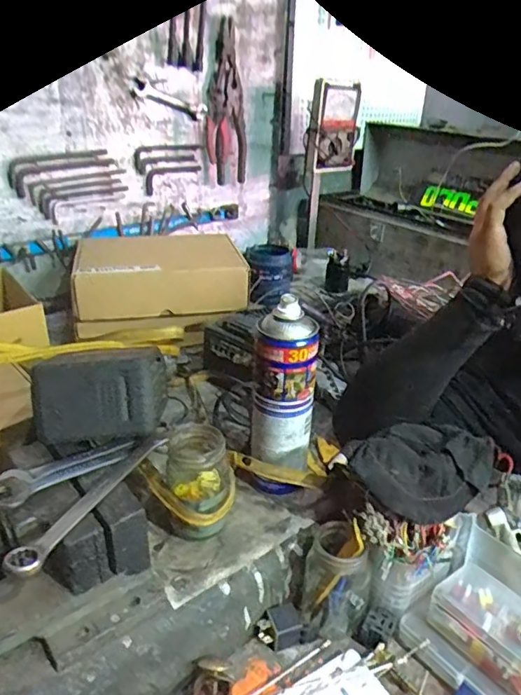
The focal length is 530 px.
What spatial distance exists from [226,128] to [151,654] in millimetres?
905

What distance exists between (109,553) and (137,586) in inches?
2.03

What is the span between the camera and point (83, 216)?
0.974 metres

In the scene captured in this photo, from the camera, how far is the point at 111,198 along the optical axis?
98.5 cm

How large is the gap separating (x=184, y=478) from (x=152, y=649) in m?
0.153

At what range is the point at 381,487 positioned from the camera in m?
0.496

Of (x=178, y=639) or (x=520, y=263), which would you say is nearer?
(x=178, y=639)

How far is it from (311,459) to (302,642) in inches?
7.86

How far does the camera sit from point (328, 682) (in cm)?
48.7

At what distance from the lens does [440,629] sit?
1.697 ft

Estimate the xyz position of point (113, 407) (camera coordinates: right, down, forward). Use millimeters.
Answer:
(-135, 55, 490)

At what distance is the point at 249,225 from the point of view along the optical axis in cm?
123.5

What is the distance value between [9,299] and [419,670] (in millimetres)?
808

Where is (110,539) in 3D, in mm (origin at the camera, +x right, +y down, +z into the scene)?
(-123, 158, 438)

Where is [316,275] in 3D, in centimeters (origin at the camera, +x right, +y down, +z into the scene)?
(13.1, -16.7, 124.0)

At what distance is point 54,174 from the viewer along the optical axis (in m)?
0.901

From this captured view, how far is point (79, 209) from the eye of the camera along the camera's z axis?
3.149ft

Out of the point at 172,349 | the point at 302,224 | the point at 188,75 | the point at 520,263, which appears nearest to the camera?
the point at 520,263

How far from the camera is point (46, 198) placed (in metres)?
0.903

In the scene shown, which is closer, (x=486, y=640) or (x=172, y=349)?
(x=486, y=640)

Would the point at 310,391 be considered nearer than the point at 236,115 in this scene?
Yes

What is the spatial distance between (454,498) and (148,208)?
0.772 metres

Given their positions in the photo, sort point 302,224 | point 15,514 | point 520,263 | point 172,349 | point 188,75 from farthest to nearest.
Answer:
point 302,224, point 188,75, point 172,349, point 520,263, point 15,514
